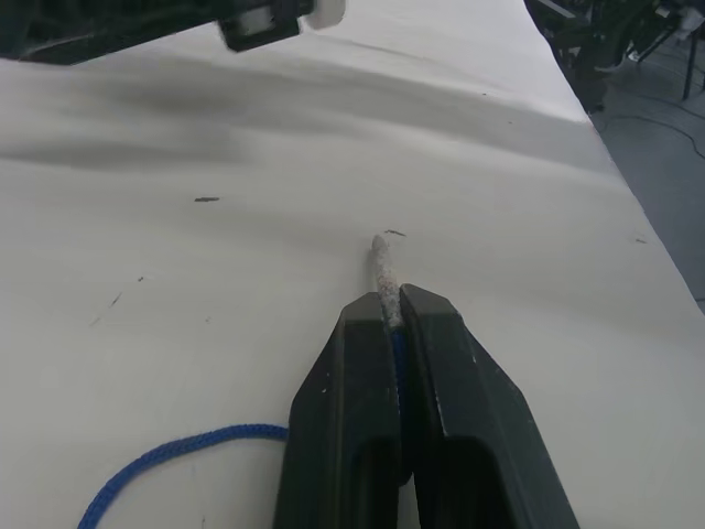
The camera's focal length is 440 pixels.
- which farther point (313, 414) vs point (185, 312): point (185, 312)
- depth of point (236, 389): 9.4 centimeters
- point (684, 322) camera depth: 13.5 centimeters
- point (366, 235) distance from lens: 13.7 centimeters
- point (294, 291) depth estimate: 11.7 centimeters
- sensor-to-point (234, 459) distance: 8.4 centimeters
